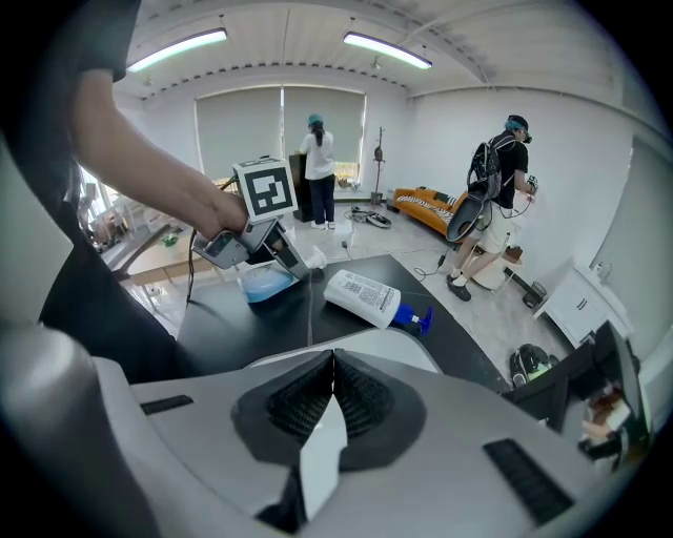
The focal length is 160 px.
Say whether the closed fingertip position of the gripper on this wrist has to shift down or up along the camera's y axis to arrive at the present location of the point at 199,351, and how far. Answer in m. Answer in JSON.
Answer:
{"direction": "down", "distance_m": 0.067}

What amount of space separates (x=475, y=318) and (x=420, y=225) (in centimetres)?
210.8

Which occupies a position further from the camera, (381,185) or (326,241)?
(381,185)

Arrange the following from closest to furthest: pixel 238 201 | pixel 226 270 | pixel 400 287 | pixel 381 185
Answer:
1. pixel 238 201
2. pixel 400 287
3. pixel 226 270
4. pixel 381 185

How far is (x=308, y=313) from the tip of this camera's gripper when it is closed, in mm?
157

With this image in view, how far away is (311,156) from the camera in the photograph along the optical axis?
65.44 inches

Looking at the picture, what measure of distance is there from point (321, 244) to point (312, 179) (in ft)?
2.806

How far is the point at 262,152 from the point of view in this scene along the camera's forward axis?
2608mm

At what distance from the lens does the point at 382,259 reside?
40.2cm

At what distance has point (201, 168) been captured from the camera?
2.377 meters

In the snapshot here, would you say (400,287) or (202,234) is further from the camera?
(400,287)

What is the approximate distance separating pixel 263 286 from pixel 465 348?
354 millimetres

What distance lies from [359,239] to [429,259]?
0.971 m

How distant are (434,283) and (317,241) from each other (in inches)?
59.17

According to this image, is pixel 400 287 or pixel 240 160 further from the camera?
pixel 240 160

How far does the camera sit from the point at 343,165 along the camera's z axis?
10.450ft

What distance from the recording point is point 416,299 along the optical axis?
294 millimetres

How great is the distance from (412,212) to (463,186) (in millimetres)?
1052

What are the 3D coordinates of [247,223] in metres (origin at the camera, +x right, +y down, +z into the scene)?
(-0.106, -0.060, 0.174)

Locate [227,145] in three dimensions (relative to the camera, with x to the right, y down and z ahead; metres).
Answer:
(-2.158, -2.553, 2.309)

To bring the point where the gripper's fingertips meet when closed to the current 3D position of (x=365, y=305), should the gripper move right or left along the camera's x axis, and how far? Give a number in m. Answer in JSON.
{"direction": "right", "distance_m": 0.052}

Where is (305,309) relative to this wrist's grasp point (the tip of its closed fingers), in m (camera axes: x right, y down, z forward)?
(-0.044, 0.010, 0.159)

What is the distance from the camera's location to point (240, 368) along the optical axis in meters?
0.178

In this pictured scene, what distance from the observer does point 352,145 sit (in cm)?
292.5

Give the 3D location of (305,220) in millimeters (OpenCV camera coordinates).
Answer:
(-508, -893, 2599)

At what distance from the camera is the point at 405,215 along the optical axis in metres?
3.155

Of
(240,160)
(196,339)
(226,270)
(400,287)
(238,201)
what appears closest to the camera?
(238,201)
